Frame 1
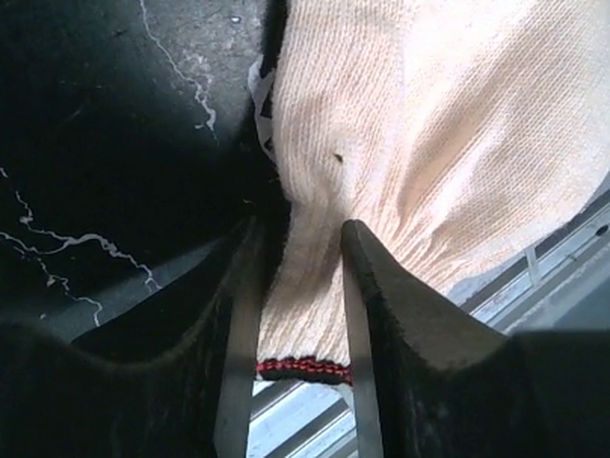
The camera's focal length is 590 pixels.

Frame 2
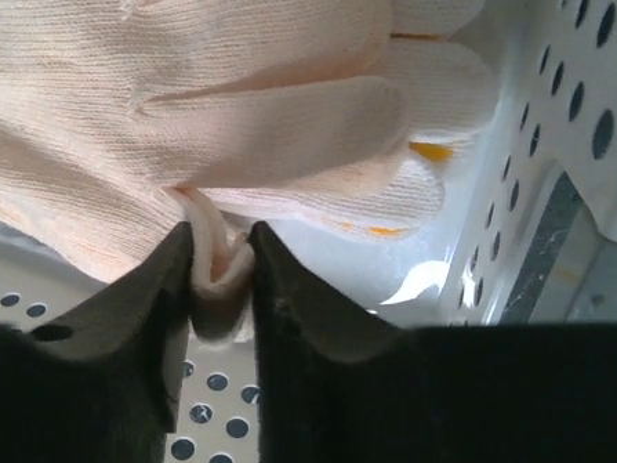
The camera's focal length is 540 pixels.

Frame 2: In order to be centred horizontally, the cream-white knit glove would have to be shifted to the right.
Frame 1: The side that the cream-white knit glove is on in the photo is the right.
